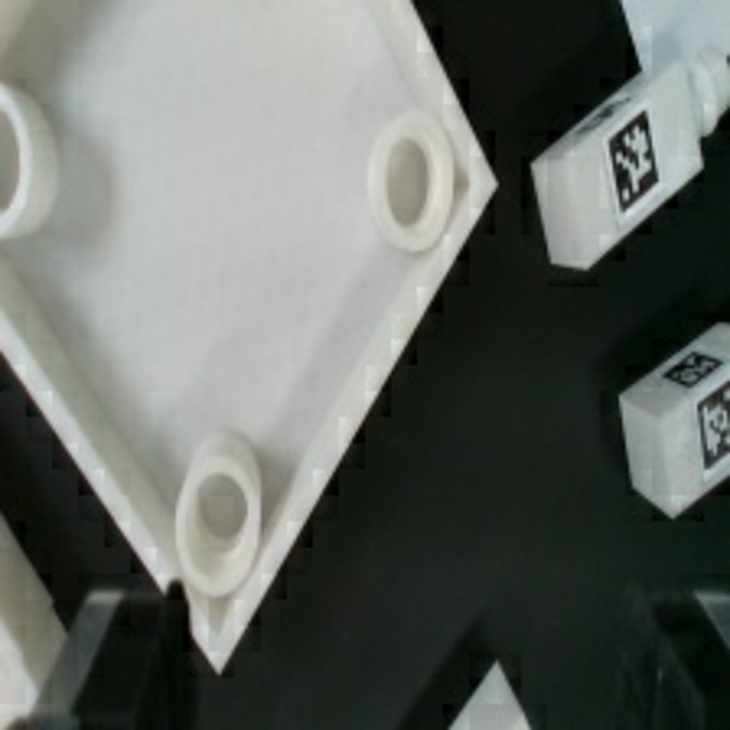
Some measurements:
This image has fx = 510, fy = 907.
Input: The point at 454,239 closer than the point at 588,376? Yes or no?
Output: yes
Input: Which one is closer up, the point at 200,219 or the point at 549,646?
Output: the point at 200,219
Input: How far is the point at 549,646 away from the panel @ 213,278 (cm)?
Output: 20.1 cm
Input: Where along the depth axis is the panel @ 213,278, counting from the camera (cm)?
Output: 22.6 cm
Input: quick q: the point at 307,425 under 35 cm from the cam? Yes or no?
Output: yes
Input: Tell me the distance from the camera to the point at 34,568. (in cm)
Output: 22.4 cm
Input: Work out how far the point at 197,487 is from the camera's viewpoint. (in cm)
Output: 21.5 cm
